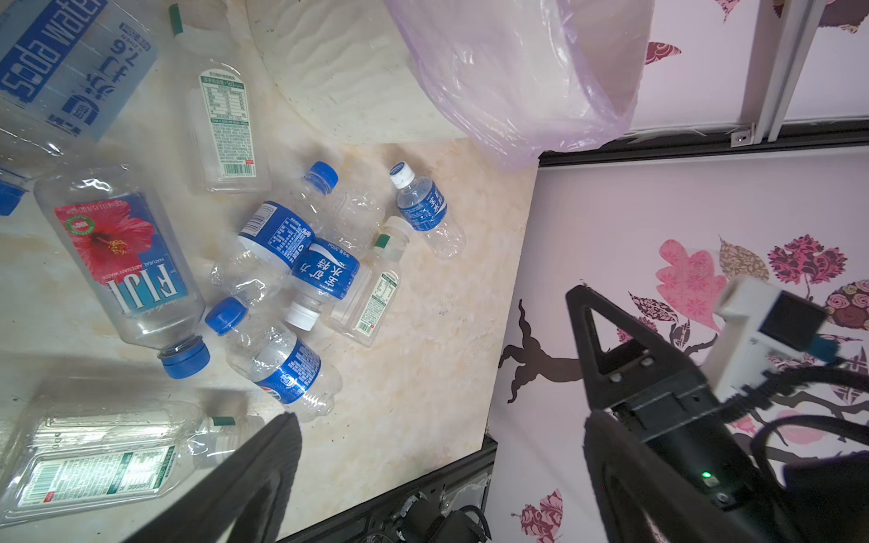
Is the small bottle at x=421, y=200 narrow enough for the fingers, given they open to 3.7 cm?
No
In the wrist camera's frame, what's the left/right, up/down and forward/back translation from the white-labelled bottle at x=97, y=455 to the small bottle at x=421, y=200? In centimeters, please. Count right and down and forward as positive.
+21.2, -20.3, +20.8
To reach the small bottle at x=421, y=200, which vertical direction in the picture must the blue-and-white label at x=288, y=383 travel?
up
